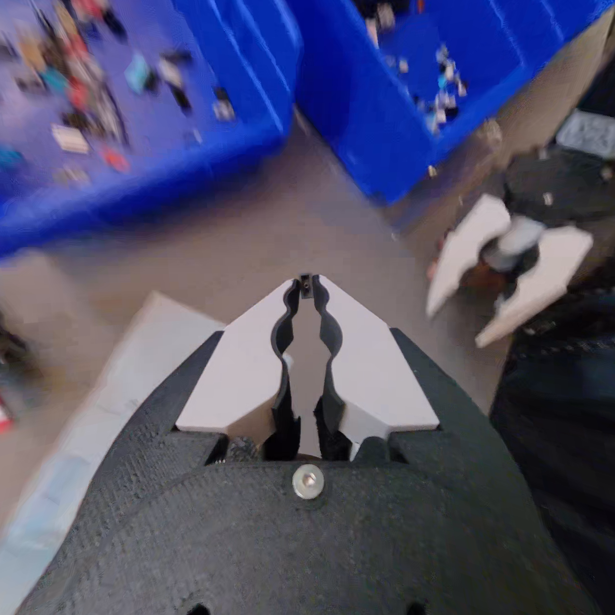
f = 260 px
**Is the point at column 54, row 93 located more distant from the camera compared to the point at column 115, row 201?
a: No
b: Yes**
b

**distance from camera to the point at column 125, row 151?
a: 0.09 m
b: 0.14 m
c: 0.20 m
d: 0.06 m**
c

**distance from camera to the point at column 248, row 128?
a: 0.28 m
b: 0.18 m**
b

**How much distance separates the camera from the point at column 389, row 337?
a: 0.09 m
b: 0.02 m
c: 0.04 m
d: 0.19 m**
a

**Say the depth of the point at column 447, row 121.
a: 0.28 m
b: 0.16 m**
a

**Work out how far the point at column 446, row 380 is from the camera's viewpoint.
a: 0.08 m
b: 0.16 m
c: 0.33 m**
a

